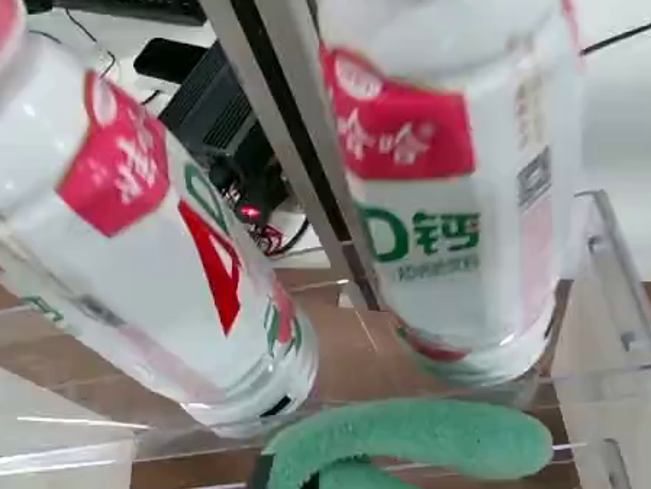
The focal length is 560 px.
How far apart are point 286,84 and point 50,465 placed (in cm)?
20.9

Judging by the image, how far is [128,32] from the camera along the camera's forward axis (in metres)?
0.813

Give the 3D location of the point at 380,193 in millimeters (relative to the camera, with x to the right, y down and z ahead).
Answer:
(13, -12, 131)

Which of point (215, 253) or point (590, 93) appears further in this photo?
point (590, 93)

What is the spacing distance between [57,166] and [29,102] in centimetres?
1.3

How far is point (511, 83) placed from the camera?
10.6cm

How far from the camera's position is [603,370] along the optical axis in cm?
19.5

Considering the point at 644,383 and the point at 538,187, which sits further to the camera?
the point at 644,383

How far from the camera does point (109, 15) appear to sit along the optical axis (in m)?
0.852

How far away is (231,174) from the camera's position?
552 mm

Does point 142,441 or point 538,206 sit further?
point 142,441

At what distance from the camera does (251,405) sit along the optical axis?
0.211m

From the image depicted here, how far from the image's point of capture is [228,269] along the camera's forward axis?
0.165 meters

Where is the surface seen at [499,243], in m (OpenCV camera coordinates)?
(0.042, 0.000, 0.138)

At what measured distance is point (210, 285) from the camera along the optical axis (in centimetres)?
16.1

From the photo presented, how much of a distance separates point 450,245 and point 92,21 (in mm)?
878

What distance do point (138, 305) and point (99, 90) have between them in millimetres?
54

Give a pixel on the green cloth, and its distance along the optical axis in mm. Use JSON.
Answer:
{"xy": [399, 447], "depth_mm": 147}
